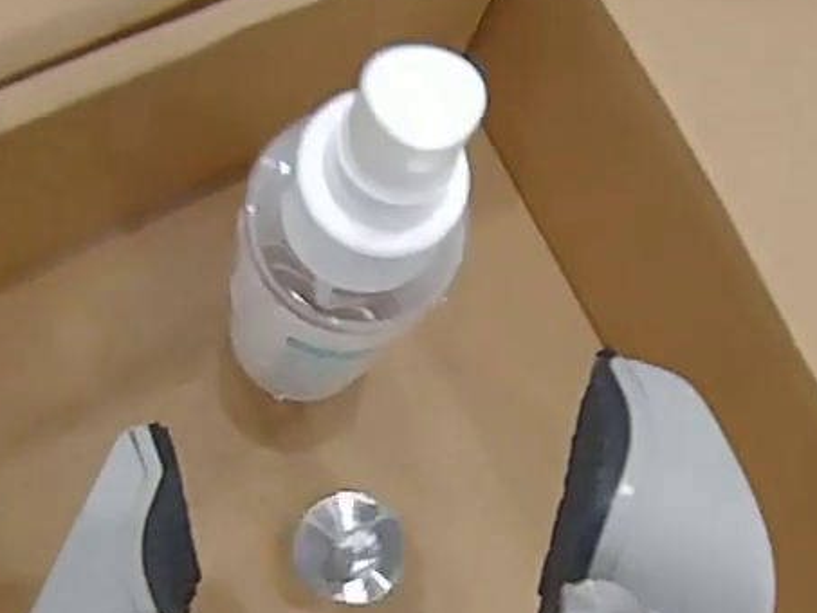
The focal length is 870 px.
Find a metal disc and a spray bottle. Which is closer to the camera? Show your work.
Metal disc: at (352, 554), depth ≈ 23.4 cm
Spray bottle: at (352, 233), depth ≈ 12.6 cm
Depths: 12.6 < 23.4
Answer: spray bottle
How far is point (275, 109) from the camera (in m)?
0.218
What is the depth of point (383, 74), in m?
0.105
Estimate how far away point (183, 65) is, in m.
0.180
